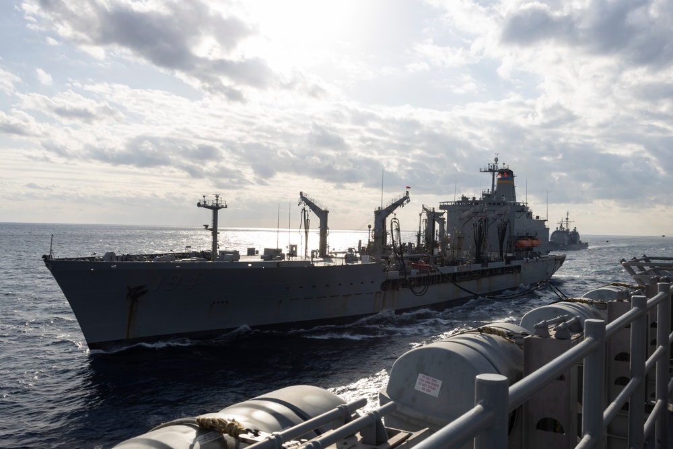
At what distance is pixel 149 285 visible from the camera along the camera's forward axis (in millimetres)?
22281

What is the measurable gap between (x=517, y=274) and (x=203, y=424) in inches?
1914

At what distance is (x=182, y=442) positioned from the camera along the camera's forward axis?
3.66 metres

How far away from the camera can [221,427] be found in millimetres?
3693

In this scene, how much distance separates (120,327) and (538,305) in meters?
32.6

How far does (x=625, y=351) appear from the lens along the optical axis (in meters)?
6.11

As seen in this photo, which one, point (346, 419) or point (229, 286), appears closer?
point (346, 419)

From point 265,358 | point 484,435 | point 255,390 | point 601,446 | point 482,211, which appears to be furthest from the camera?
point 482,211

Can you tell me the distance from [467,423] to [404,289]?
32354 millimetres

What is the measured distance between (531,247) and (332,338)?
35960mm

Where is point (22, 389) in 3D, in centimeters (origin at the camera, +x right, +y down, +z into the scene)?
(-1300, 683, 1884)

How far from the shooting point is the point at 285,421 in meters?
4.35

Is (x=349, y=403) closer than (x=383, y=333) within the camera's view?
Yes

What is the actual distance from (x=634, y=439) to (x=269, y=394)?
3.50 metres

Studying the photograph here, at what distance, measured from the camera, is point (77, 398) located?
17594 mm

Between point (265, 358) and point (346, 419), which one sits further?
point (265, 358)

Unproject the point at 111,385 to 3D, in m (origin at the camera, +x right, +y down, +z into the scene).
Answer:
(-9.30, 6.64, 18.80)

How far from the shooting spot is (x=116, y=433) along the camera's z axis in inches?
574

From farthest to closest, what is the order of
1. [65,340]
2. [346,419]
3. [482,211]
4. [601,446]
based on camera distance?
[482,211] → [65,340] → [346,419] → [601,446]

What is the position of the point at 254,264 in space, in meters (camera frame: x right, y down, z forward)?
(-4.45, 2.16, 24.78)

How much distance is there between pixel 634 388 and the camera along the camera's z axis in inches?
153

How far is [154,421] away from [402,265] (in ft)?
69.6

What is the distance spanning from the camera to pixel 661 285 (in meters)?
4.61
